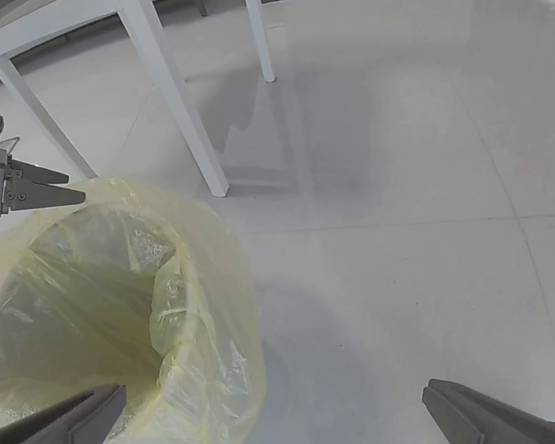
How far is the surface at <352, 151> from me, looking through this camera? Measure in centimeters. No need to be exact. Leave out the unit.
60
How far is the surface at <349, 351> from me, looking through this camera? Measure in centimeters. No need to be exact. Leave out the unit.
41
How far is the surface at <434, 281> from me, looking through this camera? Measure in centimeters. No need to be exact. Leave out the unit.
44
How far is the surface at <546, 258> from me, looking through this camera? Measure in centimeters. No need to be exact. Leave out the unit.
42
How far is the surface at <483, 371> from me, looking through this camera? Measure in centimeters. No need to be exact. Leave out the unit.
36
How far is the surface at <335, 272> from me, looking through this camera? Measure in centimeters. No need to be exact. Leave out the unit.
47
